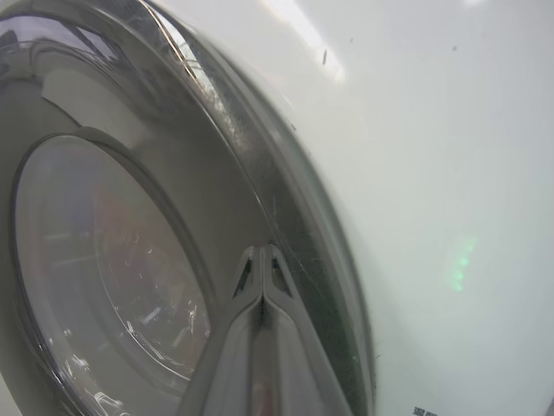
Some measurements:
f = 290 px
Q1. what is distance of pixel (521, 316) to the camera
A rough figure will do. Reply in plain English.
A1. The camera sees pixel (521, 316) at a depth of 4 in.

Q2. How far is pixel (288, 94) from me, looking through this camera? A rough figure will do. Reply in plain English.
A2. The distance from the camera to pixel (288, 94) is 5 in.

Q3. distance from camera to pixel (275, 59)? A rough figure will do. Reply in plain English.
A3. Along the camera's viewing axis, pixel (275, 59) is 5 in out.

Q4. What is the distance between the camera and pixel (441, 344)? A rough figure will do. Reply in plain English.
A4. The camera is separated from pixel (441, 344) by 5 in.

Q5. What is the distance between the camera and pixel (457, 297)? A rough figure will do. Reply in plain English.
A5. The z-distance from the camera to pixel (457, 297) is 4 in.

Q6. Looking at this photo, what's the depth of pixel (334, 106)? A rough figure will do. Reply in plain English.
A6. Pixel (334, 106) appears at a camera distance of 5 in.

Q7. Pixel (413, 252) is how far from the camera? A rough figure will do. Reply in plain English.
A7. In this image, the depth of pixel (413, 252) is roughly 5 in.

